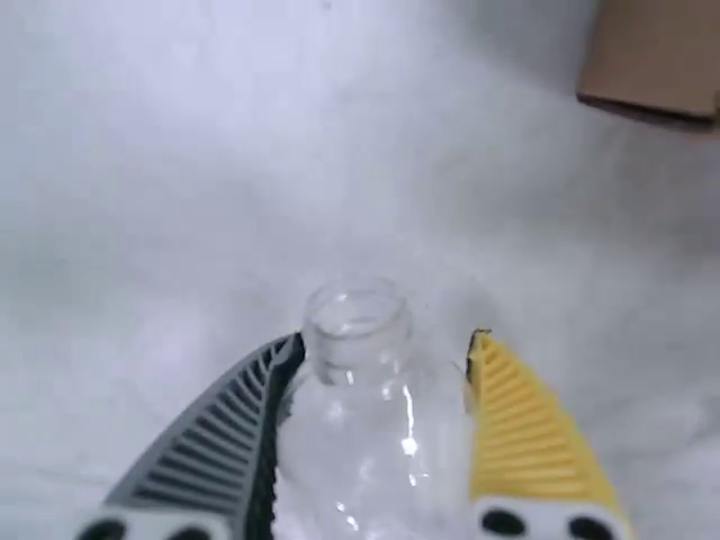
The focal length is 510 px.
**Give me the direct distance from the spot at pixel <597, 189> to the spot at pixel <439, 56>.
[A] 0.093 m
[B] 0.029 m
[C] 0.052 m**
C

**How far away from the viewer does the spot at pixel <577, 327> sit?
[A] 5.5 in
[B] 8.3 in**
A

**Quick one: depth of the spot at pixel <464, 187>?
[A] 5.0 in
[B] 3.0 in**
A

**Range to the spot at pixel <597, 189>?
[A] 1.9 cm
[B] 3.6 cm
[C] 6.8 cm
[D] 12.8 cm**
D

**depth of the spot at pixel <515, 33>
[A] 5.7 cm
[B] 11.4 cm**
B

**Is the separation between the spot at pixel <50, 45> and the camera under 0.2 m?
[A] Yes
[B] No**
A

